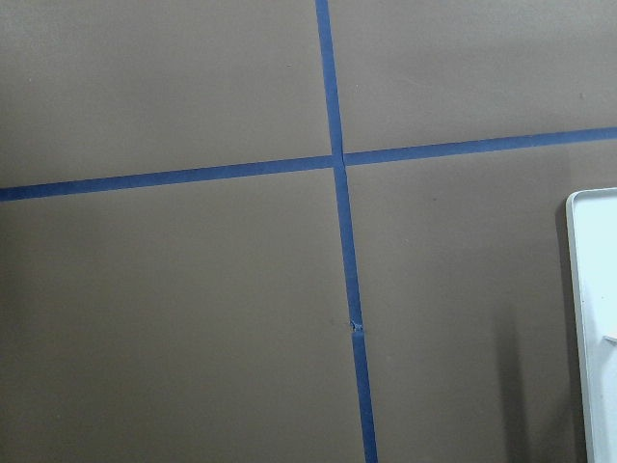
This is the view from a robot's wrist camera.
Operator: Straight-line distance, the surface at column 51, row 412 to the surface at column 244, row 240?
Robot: roughly 200 millimetres
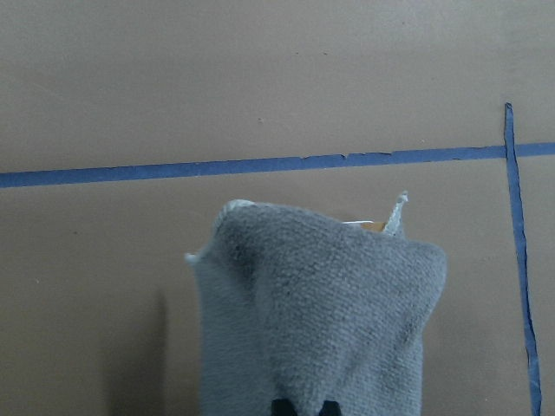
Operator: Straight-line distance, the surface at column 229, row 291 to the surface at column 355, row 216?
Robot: roughly 140 millimetres
